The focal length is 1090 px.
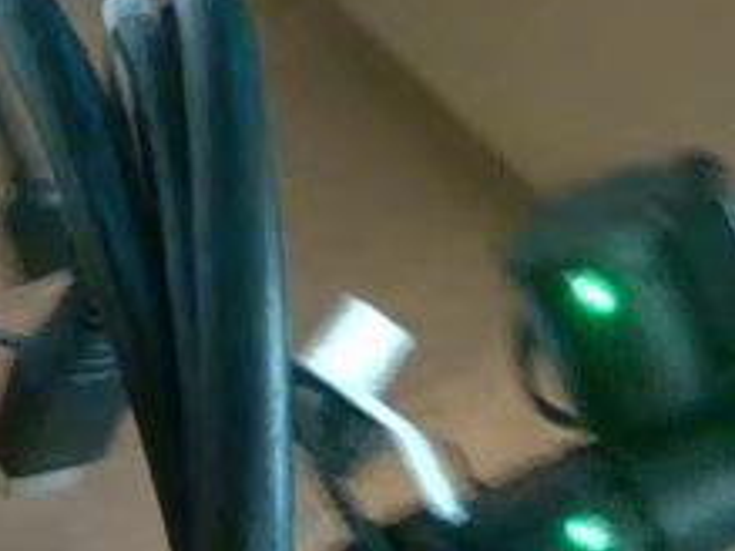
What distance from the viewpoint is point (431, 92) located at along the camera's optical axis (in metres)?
1.017

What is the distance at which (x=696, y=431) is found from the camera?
332mm

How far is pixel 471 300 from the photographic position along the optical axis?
2.614ft

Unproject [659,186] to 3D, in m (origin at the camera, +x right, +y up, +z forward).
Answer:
(0.086, 0.026, 0.337)

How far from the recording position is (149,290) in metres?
0.080

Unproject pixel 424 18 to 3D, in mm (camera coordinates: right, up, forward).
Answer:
(48, 226, 997)

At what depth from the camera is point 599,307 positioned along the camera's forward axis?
1.064 feet

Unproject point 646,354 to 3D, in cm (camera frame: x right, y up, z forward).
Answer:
(8.0, -2.4, 32.5)

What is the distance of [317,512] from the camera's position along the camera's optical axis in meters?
0.546

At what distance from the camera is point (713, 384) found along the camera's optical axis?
1.072ft

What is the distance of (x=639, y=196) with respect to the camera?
336mm

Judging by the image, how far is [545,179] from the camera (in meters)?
0.994

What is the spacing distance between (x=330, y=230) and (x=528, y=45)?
1.053 ft
